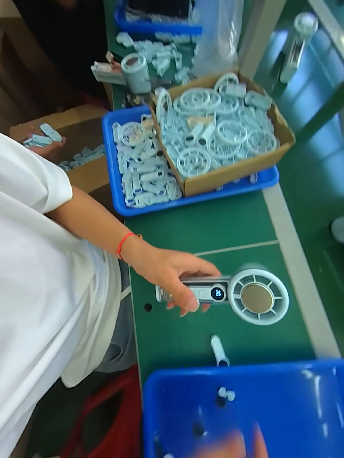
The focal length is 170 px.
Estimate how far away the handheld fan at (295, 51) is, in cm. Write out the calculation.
Endpoints: (313, 13), (279, 81)
Physical size ≈ 19.3 cm
Apparent size = √((313 - 279)² + (81 - 13)²) = 76 px
Distance = focal length · physical size / apparent size = 170 · 19.3 / 76 = 43.2 cm
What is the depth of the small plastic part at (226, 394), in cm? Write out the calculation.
Endpoints: (217, 391), (235, 397)
Physical size ≈ 2.9 cm
Apparent size = √((235 - 217)² + (397 - 391)²) = 19 px
Distance = focal length · physical size / apparent size = 170 · 2.9 / 19 = 25.9 cm
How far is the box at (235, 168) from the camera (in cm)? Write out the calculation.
Endpoints: (163, 150), (276, 105)
Physical size ≈ 24.2 cm
Apparent size = √((276 - 163)² + (150 - 105)²) = 122 px
Distance = focal length · physical size / apparent size = 170 · 24.2 / 122 = 33.7 cm
